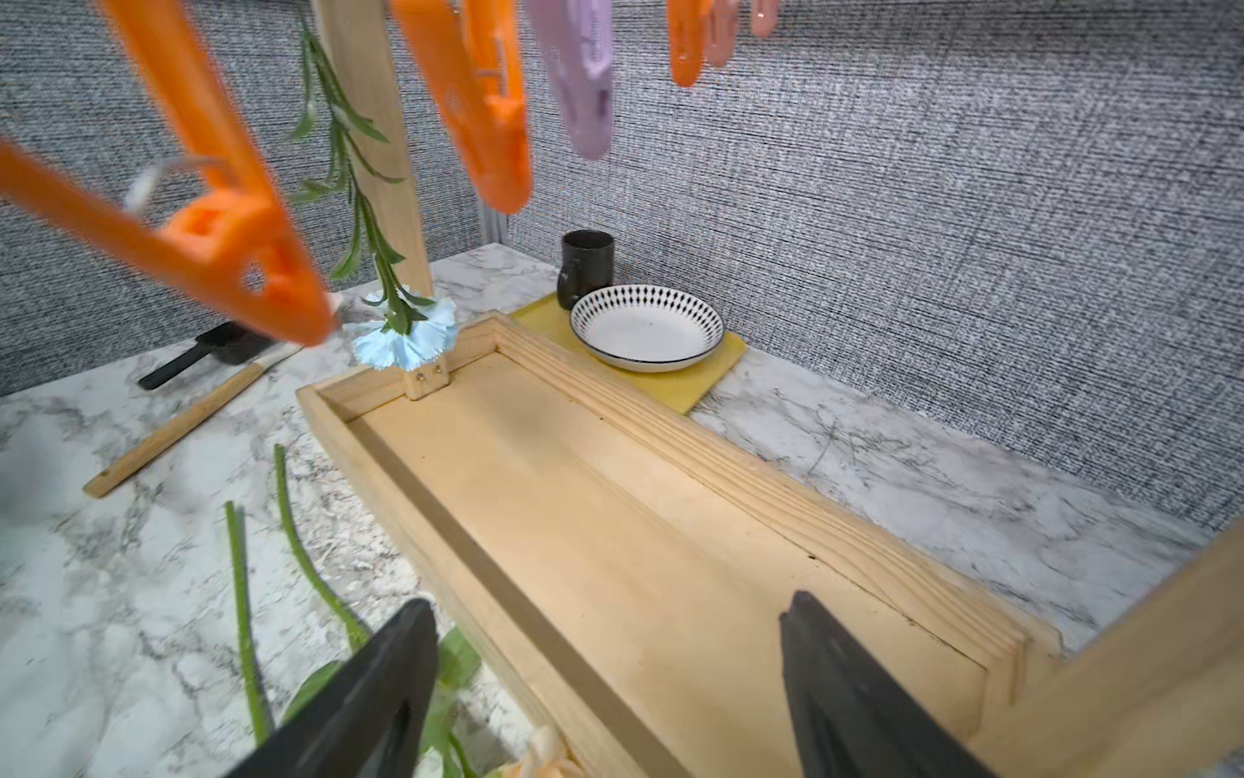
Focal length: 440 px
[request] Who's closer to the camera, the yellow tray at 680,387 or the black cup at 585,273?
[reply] yellow tray
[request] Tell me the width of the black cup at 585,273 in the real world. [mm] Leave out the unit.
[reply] 79
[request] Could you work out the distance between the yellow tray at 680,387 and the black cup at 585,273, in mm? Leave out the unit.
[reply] 221
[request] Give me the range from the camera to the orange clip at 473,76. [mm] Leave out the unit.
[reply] 102
